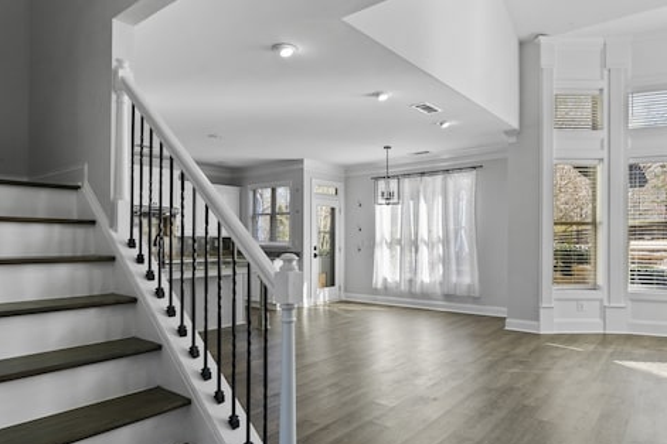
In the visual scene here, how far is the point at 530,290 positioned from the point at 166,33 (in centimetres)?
501

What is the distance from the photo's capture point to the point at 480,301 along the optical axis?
23.0 ft

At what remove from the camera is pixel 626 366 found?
405 centimetres

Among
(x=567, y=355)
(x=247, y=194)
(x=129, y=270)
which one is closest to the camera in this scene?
(x=129, y=270)

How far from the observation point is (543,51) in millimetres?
5660

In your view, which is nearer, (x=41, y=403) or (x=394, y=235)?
(x=41, y=403)

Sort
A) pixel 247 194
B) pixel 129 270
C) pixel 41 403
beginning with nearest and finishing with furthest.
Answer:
pixel 41 403 → pixel 129 270 → pixel 247 194

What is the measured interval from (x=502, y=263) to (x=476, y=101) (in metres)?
3.19

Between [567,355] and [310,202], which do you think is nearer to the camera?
[567,355]

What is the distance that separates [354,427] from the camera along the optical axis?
2665mm

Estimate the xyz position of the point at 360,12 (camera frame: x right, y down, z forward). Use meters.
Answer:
(0.17, -1.32, 2.81)

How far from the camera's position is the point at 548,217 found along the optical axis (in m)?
5.56

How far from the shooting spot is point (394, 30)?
10.6ft

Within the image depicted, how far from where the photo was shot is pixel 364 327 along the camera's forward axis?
19.1ft

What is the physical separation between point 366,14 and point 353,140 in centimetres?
351

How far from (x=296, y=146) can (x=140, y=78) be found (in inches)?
122

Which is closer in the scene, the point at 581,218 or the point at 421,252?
the point at 581,218

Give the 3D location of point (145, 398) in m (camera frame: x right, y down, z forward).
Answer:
(-0.76, 0.72, 1.78)

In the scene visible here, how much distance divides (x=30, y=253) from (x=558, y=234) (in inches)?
221

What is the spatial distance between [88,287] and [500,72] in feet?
15.7

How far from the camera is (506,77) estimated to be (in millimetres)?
5335

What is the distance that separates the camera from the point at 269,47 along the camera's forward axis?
326cm

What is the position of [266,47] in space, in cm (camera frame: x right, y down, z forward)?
(-48, -127, 326)
